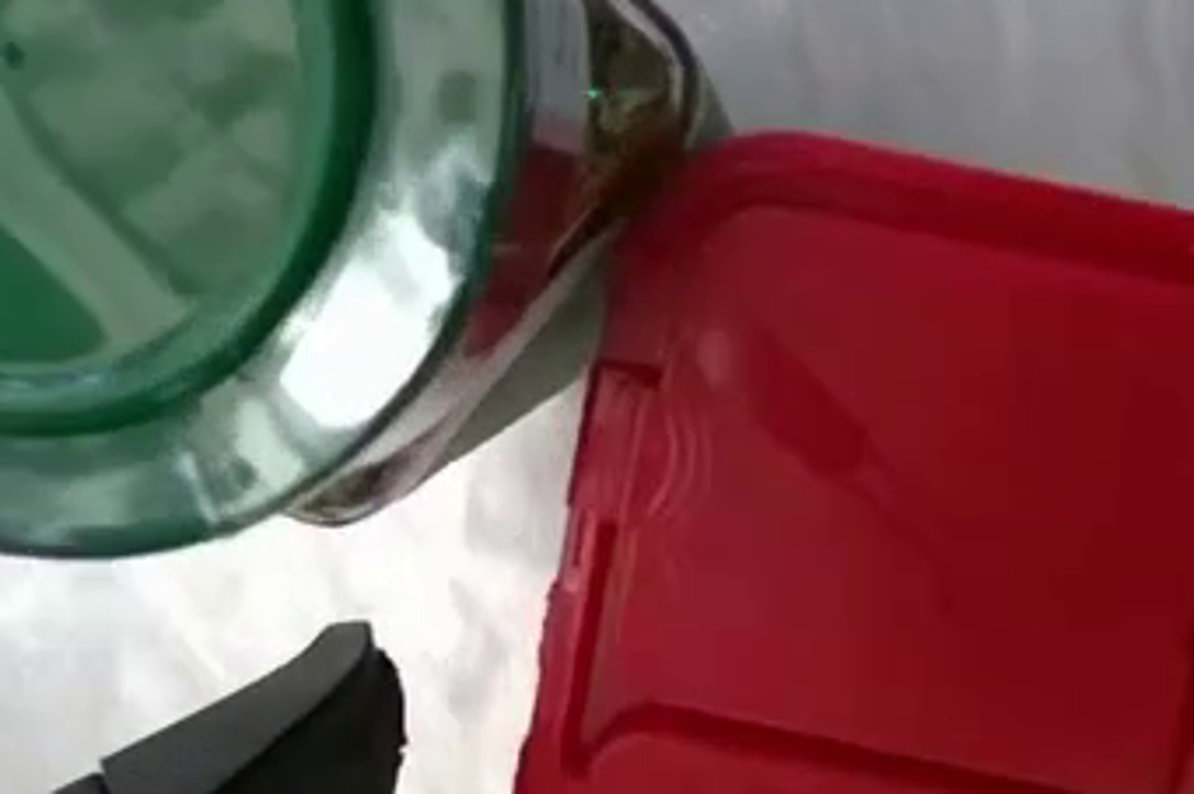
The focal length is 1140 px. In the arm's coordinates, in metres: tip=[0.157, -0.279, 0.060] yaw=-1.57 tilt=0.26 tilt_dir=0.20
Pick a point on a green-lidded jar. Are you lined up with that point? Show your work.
Green-lidded jar: at (43, 162)
Spot straight below the gripper: (787, 685)
Gap right in the image ≈ -0.035 m
Gap up in the image ≈ 0.039 m
Image right, in the arm's axes = (cos(yaw), sin(yaw)) = (cos(-1.57), sin(-1.57)) = (0.001, -1.000)
Image up, in the arm's axes = (-sin(yaw), cos(yaw)) = (1.000, 0.001)
Move = gap right × image right + gap up × image up = -0.035 × (0.001, -1.000) + 0.039 × (1.000, 0.001) = (0.039, 0.035) m
Target = tip + move = (0.157, -0.279) + (0.039, 0.035) = (0.196, -0.244) m
Distance to move = √(0.039² + 0.035²) = 0.052 m
Lined up (within 0.02 m)? 0.052 ≥ 0.02, so no
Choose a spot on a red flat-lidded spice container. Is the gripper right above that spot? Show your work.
Red flat-lidded spice container: at (915, 652)
Spot straight below the gripper: (787, 685)
Gap right in the image ≈ 0.008 m
Gap up in the image ≈ 0.010 m
Image right, in the arm's axes = (cos(yaw), sin(yaw)) = (cos(-1.57), sin(-1.57)) = (0.001, -1.000)
Image up, in the arm's axes = (-sin(yaw), cos(yaw)) = (1.000, 0.001)
Move = gap right × image right + gap up × image up = 0.008 × (0.001, -1.000) + 0.010 × (1.000, 0.001) = (0.010, -0.008) m
Target = tip + move = (0.157, -0.279) + (0.010, -0.008) = (0.167, -0.287) m
Distance to move = √(0.010² + (-0.008)²) = 0.013 m
Lined up (within 0.02 m)? 0.013 < 0.02, so yes
